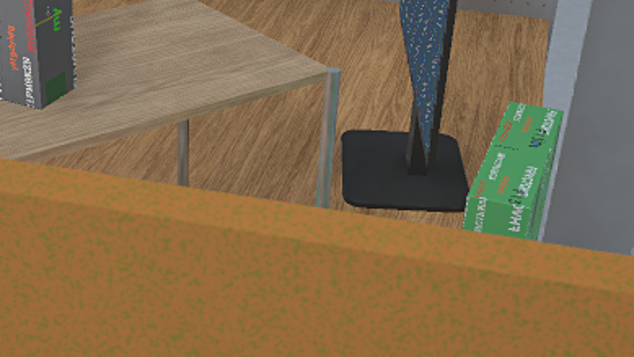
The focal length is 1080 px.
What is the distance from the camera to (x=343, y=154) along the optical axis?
1.54 metres

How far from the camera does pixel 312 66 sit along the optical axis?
1.10m

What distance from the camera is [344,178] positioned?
1480 mm

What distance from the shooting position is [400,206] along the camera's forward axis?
4.686 feet

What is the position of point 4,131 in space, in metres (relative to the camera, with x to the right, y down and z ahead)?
(-0.276, -0.042, 0.936)

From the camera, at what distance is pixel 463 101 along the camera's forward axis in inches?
68.92

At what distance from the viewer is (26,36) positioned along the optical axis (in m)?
0.95

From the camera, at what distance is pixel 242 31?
1.18 meters

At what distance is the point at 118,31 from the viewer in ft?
3.80

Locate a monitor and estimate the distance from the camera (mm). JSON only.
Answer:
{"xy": [427, 36], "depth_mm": 1307}

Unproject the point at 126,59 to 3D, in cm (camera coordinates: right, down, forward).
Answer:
(-19.4, -12.1, 109.3)
